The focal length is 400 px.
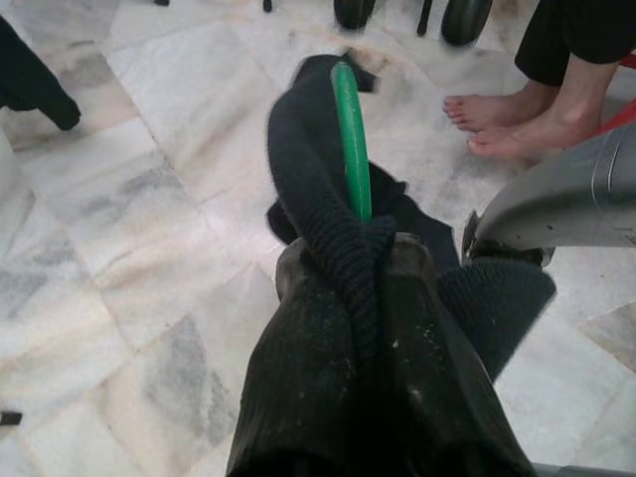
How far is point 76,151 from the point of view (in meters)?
0.923

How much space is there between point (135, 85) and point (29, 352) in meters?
0.637

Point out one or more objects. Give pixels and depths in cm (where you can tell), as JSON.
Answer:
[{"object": "marble floor", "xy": [149, 248], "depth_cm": 84.2}, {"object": "green hanger hook", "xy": [350, 128]}, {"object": "black garment", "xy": [318, 200], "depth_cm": 8.2}]

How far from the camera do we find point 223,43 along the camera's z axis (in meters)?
0.985

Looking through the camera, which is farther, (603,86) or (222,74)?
(222,74)

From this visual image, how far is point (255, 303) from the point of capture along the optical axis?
2.611 ft

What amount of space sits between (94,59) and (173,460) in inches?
37.21

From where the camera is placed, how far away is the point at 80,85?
0.973m

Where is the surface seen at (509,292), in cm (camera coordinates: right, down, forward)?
(4.8, 1.3, 10.0)

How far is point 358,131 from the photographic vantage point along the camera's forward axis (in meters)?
0.092

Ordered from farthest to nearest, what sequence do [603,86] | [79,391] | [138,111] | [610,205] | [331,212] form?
[138,111] → [79,391] → [603,86] → [610,205] → [331,212]

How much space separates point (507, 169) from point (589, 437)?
21.10 inches

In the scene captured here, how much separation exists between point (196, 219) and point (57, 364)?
0.393m

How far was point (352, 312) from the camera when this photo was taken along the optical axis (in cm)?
6.4

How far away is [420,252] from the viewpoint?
84mm

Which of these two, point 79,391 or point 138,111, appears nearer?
point 79,391

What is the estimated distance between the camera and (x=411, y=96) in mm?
922

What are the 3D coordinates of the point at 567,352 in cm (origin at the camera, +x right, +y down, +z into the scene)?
(47.5, 21.2, 75.6)
